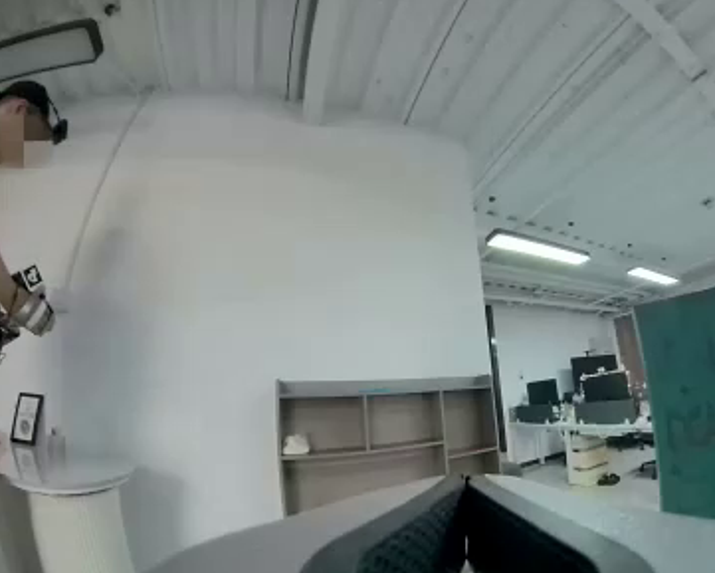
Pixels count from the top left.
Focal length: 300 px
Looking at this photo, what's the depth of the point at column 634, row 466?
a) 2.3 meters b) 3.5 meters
a)
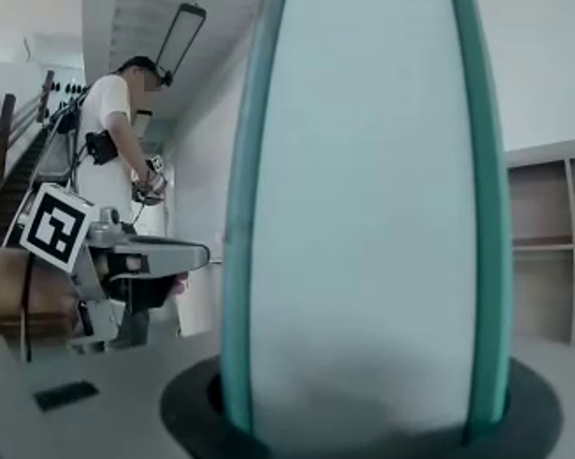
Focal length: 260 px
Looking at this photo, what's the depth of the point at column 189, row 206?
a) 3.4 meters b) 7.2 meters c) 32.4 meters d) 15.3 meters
a)
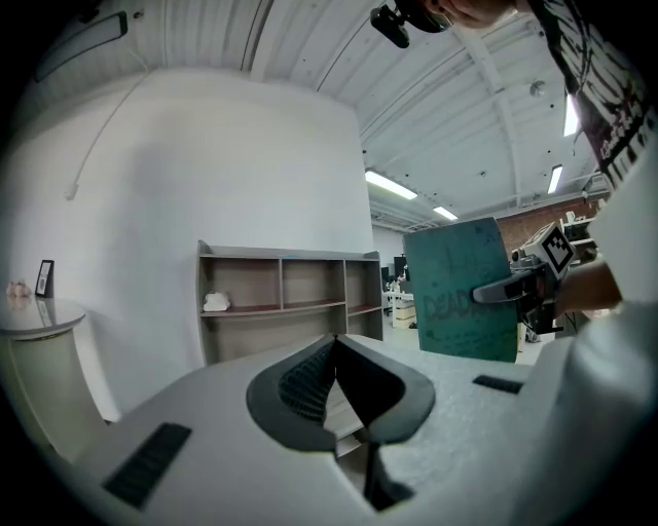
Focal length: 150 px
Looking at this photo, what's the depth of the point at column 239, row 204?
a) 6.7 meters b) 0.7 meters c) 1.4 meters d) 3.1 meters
b)
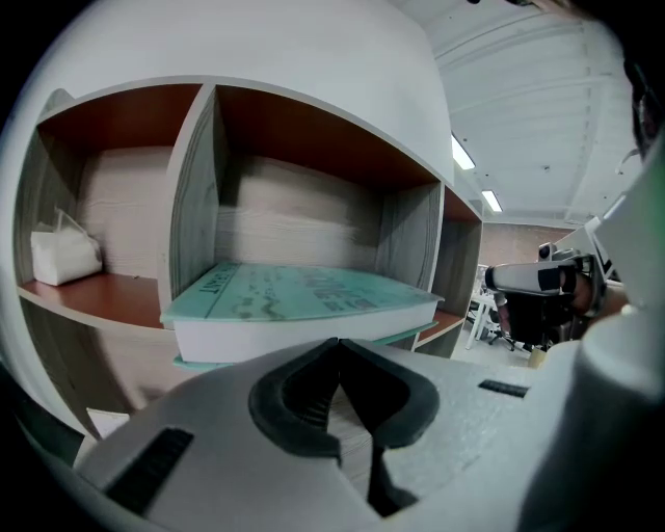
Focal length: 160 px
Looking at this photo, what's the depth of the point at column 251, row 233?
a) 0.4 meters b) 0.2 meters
b)
